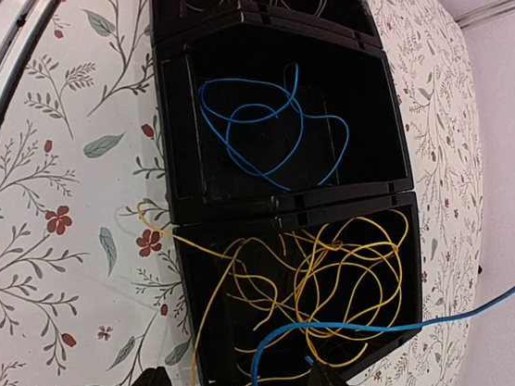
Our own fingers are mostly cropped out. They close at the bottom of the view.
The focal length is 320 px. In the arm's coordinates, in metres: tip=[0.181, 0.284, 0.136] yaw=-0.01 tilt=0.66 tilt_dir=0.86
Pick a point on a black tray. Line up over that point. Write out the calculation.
Black tray: at (345, 79)
Where the gripper would land: (152, 305)
Offset right in the image ≈ 0.158 m
Offset up in the image ≈ 0.182 m
Image right, in the arm's axes = (cos(yaw), sin(yaw)) = (cos(-0.01), sin(-0.01)) = (1.000, -0.010)
Image up, in the arm's axes = (-sin(yaw), cos(yaw)) = (0.010, 1.000)
Move = offset right * image right + offset up * image up = 0.158 * (1.000, -0.010) + 0.182 * (0.010, 1.000) = (0.160, 0.180) m
Goal = tip + move = (0.181, 0.284) + (0.160, 0.180) = (0.341, 0.464) m
Distance to move = sqrt(0.160^2 + 0.180^2) = 0.241 m
Already lined up (within 0.02 m)? 0.241 >= 0.02, so no
